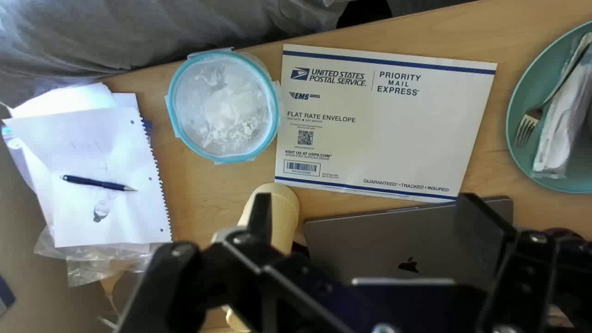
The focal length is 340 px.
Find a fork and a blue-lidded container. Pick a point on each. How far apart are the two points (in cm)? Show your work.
Fork: pixel (533, 116), depth ≈ 50.4 cm
Blue-lidded container: pixel (223, 97), depth ≈ 47.7 cm
Gap across the image ≈ 45.5 cm
Depth gap = 50.4 − 47.7 = 2.7 cm
Distance = √(gap across the image² + depth gap²) = √(45.5² + 2.7²) = 45.6 cm
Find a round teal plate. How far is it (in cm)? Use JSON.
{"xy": [535, 86], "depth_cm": 49.1}
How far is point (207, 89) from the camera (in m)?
0.474
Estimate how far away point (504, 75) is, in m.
0.496
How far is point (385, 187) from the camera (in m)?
0.579
